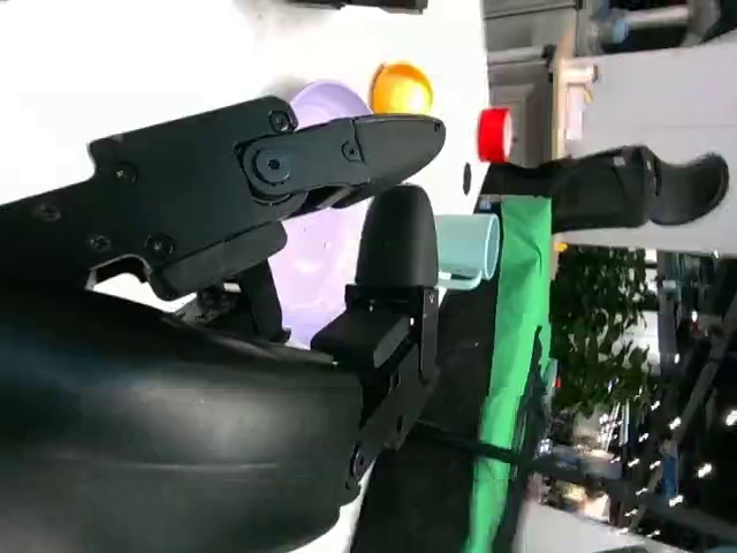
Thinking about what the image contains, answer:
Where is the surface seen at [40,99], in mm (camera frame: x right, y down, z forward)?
(-134, -74, 182)

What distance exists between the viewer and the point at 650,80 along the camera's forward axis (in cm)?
181.9

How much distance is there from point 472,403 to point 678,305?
469.3 cm

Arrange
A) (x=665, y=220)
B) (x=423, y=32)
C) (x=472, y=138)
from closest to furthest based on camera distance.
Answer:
1. (x=423, y=32)
2. (x=472, y=138)
3. (x=665, y=220)

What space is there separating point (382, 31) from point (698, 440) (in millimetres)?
5171

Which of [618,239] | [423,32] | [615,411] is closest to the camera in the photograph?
[423,32]

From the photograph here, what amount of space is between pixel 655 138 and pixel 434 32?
176.5 centimetres

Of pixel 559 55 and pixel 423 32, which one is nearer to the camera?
pixel 423 32

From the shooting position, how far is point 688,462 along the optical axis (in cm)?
420.3

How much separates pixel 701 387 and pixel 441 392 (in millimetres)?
4646

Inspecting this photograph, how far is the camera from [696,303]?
14.715ft

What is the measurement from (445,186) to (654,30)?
2.017 m

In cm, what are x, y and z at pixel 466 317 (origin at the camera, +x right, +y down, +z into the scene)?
(22.1, 8.4, 102.1)

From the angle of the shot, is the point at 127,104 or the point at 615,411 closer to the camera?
the point at 127,104

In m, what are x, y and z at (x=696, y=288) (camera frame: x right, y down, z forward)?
(3.276, 0.084, 4.476)

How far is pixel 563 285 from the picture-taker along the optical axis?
4152 millimetres

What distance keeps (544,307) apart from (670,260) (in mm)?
4215

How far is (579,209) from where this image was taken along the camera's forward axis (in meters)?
1.390

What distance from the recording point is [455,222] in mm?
554

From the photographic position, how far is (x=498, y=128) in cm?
79.1

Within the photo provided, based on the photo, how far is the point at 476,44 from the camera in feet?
2.413

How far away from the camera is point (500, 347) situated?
3.145 feet

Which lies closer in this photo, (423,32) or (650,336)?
(423,32)
